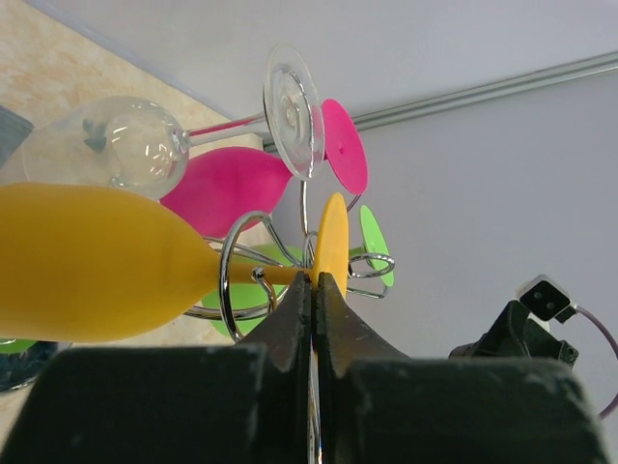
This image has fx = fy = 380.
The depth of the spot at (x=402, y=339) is 35.5 in.
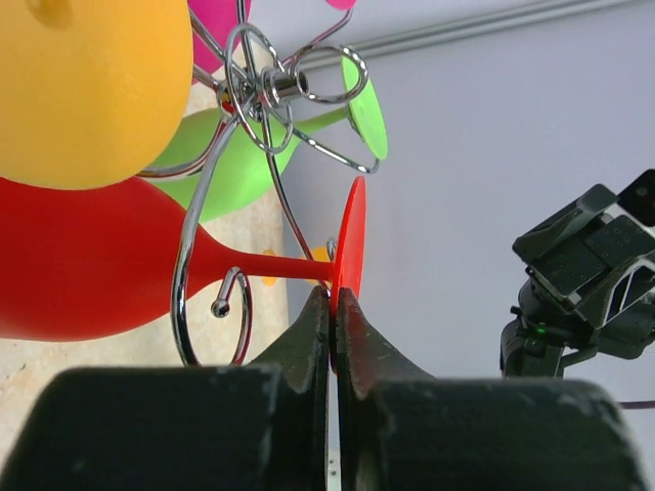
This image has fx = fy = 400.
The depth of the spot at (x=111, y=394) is 1.3 in.
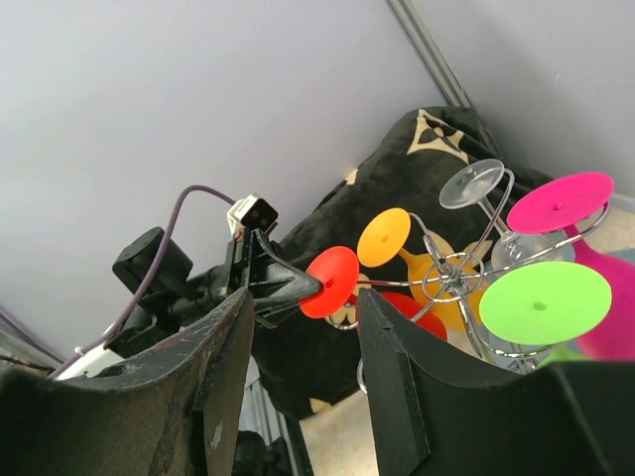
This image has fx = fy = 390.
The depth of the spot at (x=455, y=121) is 29.2 in.
